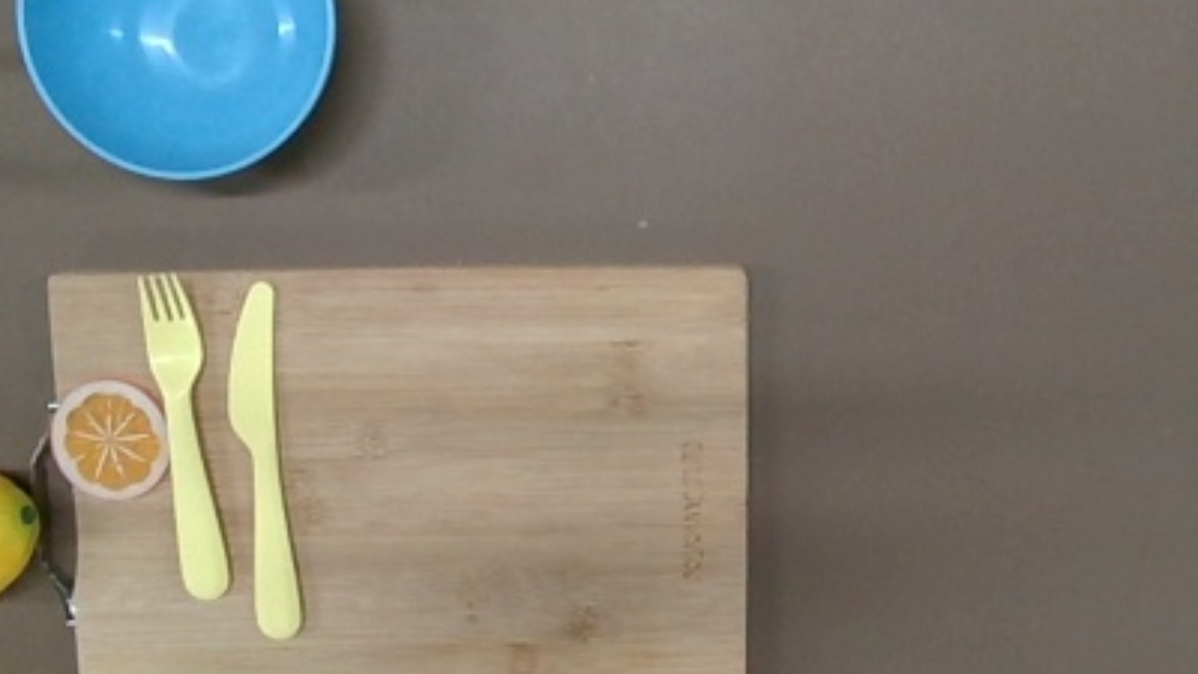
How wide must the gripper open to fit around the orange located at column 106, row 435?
about 5.5cm

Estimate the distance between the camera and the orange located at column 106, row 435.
about 55.2cm

